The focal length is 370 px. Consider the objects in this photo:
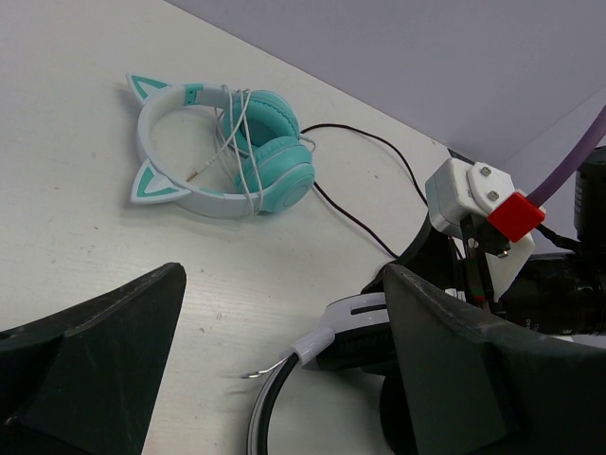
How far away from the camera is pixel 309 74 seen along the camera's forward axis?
67.9 centimetres

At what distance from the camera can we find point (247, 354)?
31.5 cm

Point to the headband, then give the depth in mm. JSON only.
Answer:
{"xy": [265, 408], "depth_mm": 260}

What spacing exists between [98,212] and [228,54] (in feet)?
1.205

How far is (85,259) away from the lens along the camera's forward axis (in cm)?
28.8

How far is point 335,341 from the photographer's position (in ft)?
0.966

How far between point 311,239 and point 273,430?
0.210 meters

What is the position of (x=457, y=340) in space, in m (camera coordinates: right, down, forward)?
(0.036, 0.024, 0.082)

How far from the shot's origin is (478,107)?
0.778 metres

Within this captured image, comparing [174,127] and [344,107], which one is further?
[344,107]

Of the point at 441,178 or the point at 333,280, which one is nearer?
the point at 441,178

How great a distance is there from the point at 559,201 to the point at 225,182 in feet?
2.425

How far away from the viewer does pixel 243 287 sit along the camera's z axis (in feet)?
1.149

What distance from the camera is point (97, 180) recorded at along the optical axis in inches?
13.03

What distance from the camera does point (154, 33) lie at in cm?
50.1

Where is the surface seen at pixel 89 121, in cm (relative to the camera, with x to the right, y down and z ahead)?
(-20.3, -10.7, 36.2)

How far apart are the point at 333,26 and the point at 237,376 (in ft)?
1.868
